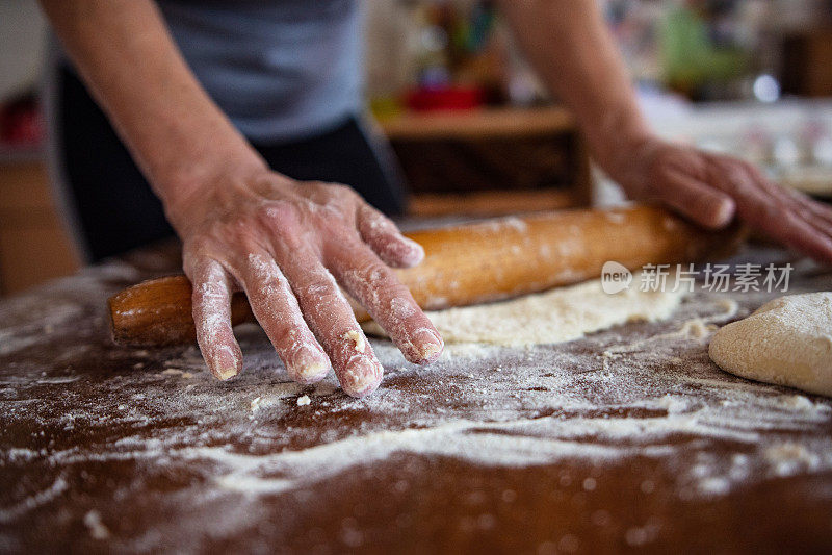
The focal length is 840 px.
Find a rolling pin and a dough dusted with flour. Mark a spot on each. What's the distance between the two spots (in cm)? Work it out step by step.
Rolling pin: pixel (468, 262), depth: about 52.1 cm
Dough dusted with flour: pixel (550, 314), depth: about 51.4 cm
Offset in the image plane: about 5.9 cm
Depth offset = 52.1 - 51.4 = 0.7 cm
Straight-line distance = sqrt(offset in the image plane^2 + depth offset^2) = sqrt(5.9^2 + 0.7^2) = 5.9 cm
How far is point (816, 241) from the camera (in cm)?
55.0
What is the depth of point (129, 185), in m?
0.721
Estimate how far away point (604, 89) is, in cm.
68.2
